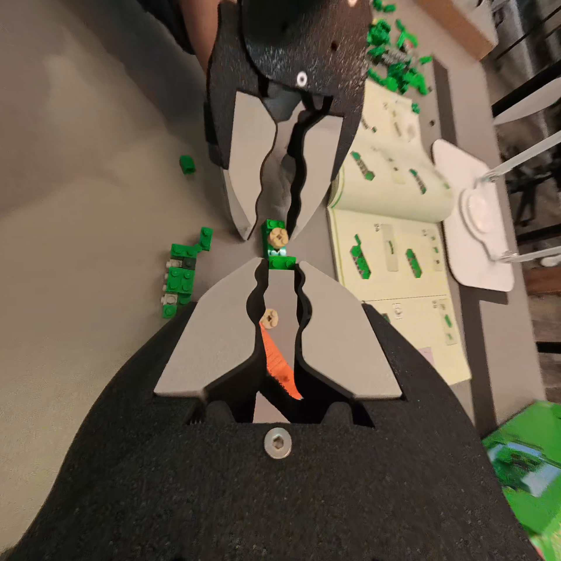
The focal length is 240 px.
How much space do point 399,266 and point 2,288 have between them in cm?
31.7

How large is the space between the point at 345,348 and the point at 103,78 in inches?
9.49

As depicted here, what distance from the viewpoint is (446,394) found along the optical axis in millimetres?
63

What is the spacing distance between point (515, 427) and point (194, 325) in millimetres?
402

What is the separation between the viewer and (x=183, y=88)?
0.194 m

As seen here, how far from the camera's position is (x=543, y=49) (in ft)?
10.390

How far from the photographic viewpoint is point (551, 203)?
2.553 metres

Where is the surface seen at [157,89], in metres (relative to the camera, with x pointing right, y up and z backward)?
(-0.097, 0.149, -0.184)

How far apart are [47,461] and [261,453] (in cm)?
15.0

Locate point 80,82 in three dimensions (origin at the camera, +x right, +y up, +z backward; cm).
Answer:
(-13.7, 13.6, -16.1)

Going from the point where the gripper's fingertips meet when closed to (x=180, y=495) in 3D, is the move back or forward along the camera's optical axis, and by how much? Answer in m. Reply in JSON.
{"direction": "back", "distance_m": 0.101}

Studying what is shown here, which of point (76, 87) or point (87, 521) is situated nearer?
point (87, 521)

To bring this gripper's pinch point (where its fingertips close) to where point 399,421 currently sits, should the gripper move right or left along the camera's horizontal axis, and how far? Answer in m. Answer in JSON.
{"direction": "right", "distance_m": 0.028}

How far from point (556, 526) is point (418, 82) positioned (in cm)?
51.6

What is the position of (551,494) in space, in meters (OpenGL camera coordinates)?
(0.220, -0.173, -0.191)

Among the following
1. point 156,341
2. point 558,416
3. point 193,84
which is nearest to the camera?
point 156,341

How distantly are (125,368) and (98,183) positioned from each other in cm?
14.5

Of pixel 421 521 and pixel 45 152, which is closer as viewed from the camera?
pixel 421 521

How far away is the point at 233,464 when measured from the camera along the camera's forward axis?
0.046 m

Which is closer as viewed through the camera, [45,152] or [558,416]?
[45,152]

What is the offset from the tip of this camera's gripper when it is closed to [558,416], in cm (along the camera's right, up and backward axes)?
(34.9, -18.0, -15.2)

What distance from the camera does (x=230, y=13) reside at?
0.360 feet

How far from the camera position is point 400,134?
1.046ft

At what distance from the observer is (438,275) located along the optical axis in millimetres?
294

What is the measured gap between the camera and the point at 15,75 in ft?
0.479

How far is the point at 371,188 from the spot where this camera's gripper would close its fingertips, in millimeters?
156

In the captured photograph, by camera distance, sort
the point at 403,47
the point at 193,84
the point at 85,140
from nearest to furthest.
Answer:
the point at 85,140, the point at 193,84, the point at 403,47
